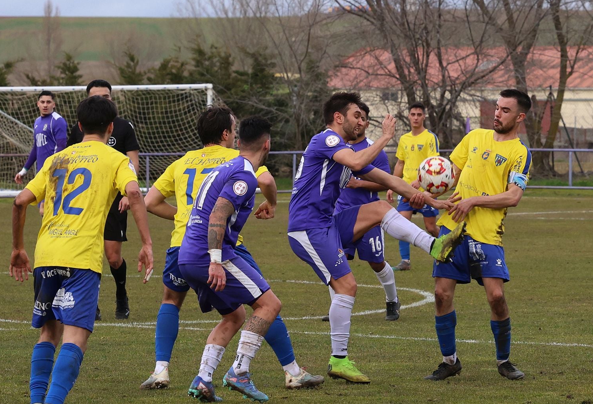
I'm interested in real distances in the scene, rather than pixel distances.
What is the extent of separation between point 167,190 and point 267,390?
5.34 ft

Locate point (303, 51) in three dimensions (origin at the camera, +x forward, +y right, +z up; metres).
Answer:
(73.79, 0.29, 5.76)

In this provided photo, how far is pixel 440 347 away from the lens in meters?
13.6

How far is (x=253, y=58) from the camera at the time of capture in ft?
236

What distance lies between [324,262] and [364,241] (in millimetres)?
4973

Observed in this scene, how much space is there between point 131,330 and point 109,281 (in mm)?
7058

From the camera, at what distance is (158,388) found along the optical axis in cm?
1211

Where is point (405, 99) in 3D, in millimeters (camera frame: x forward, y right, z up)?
(65331, 3683, 3483)

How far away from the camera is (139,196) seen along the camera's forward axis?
32.4 ft

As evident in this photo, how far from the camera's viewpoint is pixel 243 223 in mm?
11758

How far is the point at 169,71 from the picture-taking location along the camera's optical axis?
75.5 metres

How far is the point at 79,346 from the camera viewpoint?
9.86 meters

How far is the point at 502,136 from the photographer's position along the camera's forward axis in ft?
43.7

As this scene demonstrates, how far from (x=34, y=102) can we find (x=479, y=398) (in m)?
52.5

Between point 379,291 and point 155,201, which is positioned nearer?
point 155,201

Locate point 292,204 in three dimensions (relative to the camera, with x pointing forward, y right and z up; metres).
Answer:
(13.56, -0.03, -0.02)

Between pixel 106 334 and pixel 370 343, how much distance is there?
2313mm

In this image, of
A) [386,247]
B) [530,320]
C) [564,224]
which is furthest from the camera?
[564,224]

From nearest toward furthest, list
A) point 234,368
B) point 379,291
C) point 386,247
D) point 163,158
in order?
point 234,368, point 379,291, point 386,247, point 163,158

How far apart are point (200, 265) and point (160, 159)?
46.7 meters

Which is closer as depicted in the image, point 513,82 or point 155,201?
point 155,201

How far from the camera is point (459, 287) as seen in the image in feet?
73.9

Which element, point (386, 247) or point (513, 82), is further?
point (513, 82)
